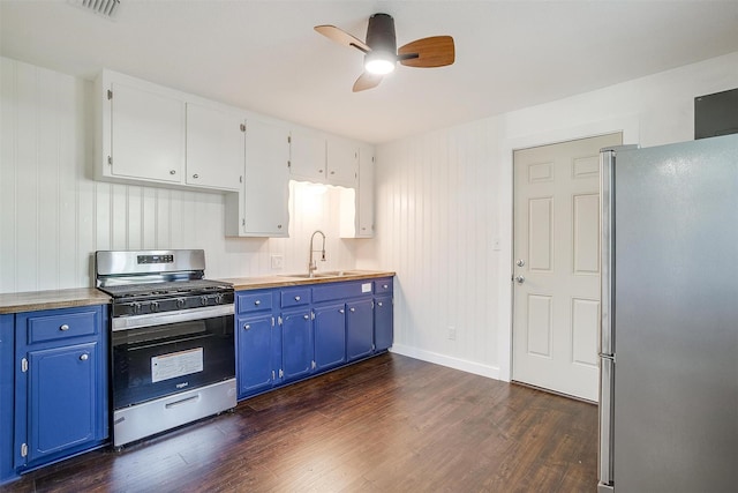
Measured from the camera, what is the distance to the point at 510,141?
3.20 meters

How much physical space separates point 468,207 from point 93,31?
299 centimetres

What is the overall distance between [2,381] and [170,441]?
0.90 meters

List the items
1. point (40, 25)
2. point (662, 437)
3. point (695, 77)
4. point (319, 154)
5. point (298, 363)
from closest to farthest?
point (662, 437)
point (40, 25)
point (695, 77)
point (298, 363)
point (319, 154)

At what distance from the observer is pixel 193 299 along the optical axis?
8.07 feet

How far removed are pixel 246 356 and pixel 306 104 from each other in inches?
81.7

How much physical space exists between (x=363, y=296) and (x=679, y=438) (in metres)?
2.63

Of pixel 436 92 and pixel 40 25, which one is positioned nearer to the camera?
pixel 40 25

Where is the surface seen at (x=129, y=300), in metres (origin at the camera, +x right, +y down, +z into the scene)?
(-1.44, 0.33, 2.19)

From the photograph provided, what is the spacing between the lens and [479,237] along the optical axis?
3.42 m

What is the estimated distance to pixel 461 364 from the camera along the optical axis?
139 inches

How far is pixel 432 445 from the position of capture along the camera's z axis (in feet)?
7.27

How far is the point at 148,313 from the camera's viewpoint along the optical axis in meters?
2.26

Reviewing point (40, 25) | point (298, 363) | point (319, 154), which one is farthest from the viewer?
point (319, 154)

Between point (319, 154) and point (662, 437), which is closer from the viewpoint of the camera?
point (662, 437)

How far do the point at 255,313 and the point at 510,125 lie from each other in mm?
2683

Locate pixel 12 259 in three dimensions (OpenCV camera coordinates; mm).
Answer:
(-2253, 80, 2305)

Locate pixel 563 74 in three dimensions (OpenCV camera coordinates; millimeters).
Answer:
(1331, -1177, 2500)

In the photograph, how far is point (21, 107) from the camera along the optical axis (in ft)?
7.73

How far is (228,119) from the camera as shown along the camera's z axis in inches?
119

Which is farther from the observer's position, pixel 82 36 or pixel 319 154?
pixel 319 154

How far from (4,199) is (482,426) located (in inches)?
134

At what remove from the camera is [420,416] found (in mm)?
2588
